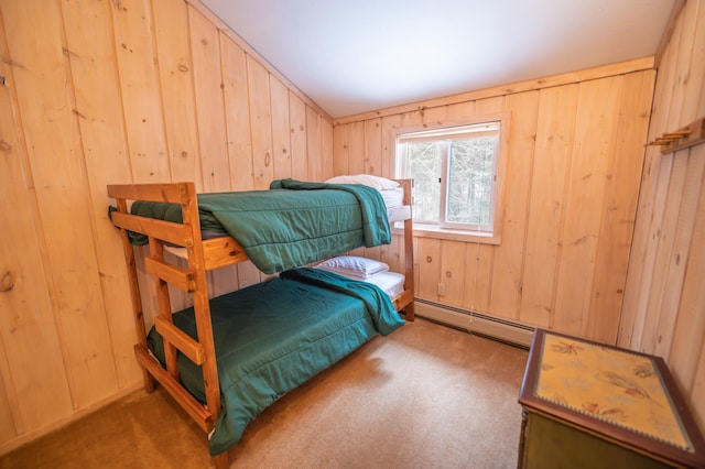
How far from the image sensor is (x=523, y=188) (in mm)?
2180

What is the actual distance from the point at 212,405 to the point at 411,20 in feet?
7.46

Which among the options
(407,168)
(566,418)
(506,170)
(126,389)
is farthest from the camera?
(407,168)

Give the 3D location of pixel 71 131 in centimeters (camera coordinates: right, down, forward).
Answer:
(-146, -53, 154)

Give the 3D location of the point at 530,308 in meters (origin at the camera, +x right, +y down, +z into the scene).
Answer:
(1.34, 0.56, 2.25)

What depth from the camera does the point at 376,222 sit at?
202 centimetres

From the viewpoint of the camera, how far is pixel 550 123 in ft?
6.66

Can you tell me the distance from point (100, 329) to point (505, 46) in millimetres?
2934

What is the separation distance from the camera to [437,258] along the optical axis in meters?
2.66

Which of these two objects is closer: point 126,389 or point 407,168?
point 126,389

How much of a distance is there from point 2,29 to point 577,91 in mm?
3055

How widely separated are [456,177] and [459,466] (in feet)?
6.53

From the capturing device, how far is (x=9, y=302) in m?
1.43

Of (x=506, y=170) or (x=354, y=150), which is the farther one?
(x=354, y=150)

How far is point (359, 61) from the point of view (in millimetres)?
2203

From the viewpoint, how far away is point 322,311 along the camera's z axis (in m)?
1.92

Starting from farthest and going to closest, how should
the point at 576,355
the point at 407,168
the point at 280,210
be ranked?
the point at 407,168
the point at 280,210
the point at 576,355

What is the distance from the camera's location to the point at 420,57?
2057mm

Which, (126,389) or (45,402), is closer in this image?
(45,402)

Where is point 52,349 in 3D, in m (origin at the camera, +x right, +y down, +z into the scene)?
(-1.57, 0.60, 1.56)

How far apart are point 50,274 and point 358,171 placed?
2.38 meters

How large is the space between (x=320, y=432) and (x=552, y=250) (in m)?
1.91

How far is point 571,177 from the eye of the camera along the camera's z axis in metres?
1.99
